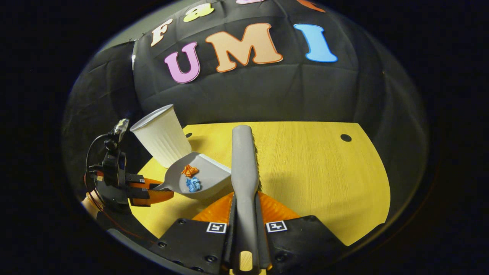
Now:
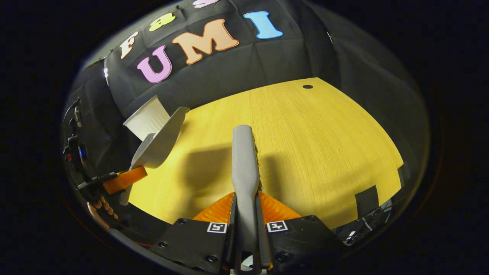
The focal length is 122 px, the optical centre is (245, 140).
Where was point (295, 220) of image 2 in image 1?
on the gripper
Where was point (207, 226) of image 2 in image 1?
on the gripper
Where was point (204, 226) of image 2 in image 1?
on the gripper
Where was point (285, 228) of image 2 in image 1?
on the gripper
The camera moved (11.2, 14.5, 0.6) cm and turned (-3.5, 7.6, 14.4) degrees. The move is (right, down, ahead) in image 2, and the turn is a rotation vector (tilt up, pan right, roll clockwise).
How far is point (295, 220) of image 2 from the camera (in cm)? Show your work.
Match in image 1: it moves with the camera, so can't triangulate
Estimated depth ≈ 6.7 cm
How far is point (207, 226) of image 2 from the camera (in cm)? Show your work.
Match in image 1: it moves with the camera, so can't triangulate
Estimated depth ≈ 6.4 cm
